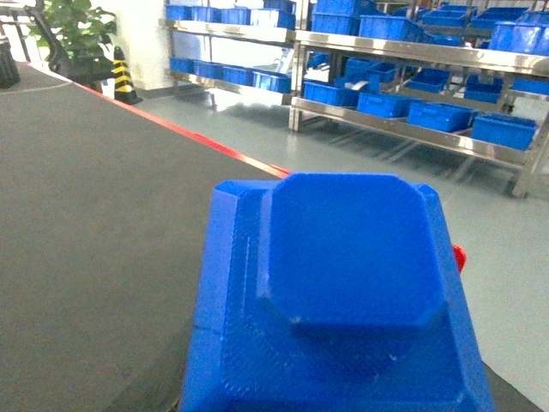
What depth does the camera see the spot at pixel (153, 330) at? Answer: 13.2 inches
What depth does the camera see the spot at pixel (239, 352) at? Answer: 2.4 inches
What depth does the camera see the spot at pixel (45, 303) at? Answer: 14.1 inches
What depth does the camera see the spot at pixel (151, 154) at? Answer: 29.2 inches
